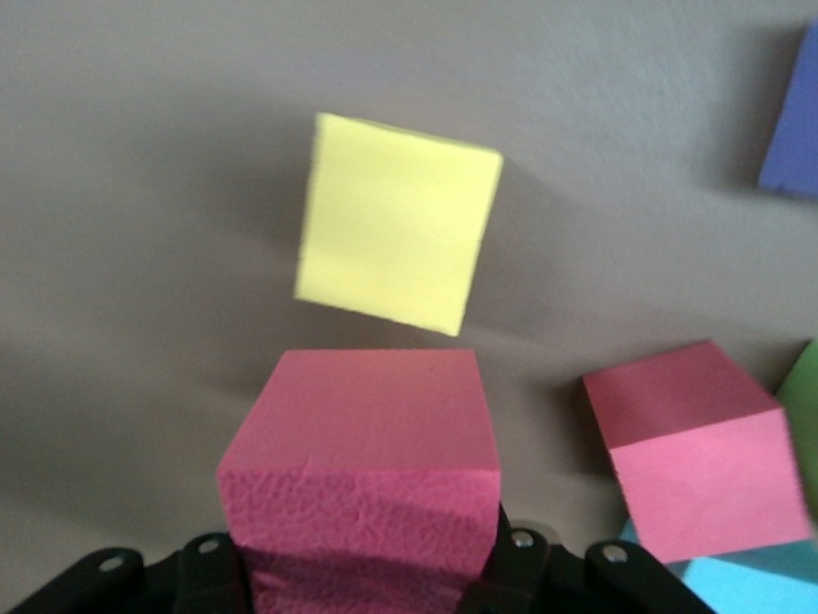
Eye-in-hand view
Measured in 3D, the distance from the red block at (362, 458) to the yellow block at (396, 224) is 8.3 centimetres.
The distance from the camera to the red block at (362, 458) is 10.4 centimetres.
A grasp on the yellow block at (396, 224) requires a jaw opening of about 6.0 centimetres.
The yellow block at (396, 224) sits 16.2 centimetres from the camera.
